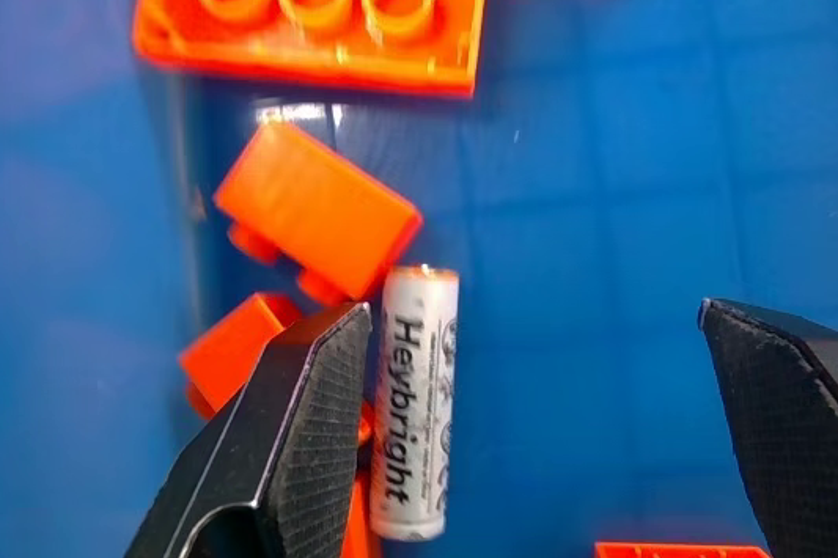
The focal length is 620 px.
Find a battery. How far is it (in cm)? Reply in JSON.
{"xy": [415, 359], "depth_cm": 11.6}
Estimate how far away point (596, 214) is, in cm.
12.9
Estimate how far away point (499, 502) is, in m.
0.130
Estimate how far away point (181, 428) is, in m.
0.124
